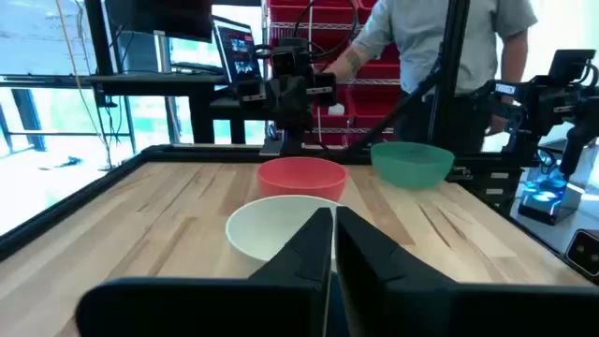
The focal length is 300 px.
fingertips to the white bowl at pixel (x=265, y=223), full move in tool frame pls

left by 5.6 centimetres; down by 13.2 centimetres; forward by 23.4 centimetres

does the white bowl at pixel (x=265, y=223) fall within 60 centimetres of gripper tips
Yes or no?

yes

